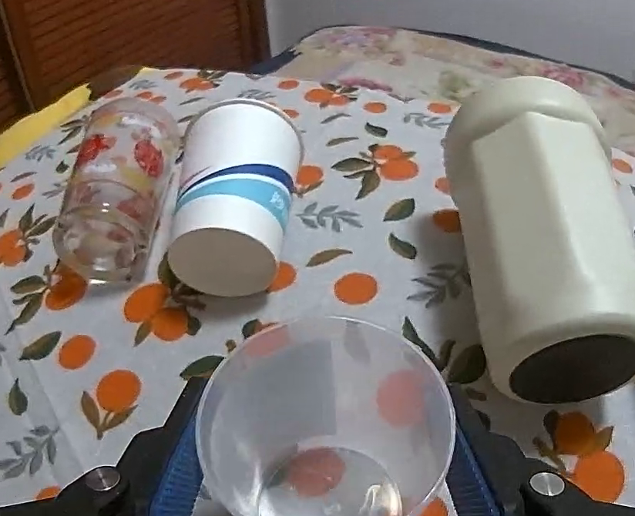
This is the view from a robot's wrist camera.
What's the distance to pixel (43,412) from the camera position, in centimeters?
18.5 cm
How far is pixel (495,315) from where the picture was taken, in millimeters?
161 mm
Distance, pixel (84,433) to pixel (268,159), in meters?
0.154 m
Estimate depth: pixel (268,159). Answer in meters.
0.226 m
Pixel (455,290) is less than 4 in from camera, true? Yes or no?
No
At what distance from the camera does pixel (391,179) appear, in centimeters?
29.8 cm
